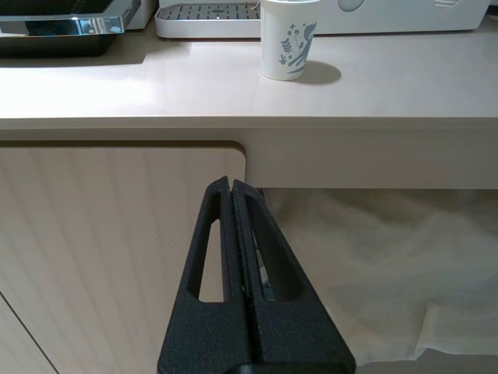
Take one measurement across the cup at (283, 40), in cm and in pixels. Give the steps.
Actual size ≈ 5.8 cm
Edges: (261, 40), (312, 40)
Size in the image = 312 - 261 = 51 px
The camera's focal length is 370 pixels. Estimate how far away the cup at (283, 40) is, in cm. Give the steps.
Distance from the camera = focal length · actual size / size in the image = 370 · 5.8 / 51 = 42.1 cm
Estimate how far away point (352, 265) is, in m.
0.712
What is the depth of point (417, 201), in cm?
69.2
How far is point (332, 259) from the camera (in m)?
0.711
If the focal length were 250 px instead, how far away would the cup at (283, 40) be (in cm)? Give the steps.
Distance from the camera = focal length · actual size / size in the image = 250 · 5.8 / 51 = 28.4 cm
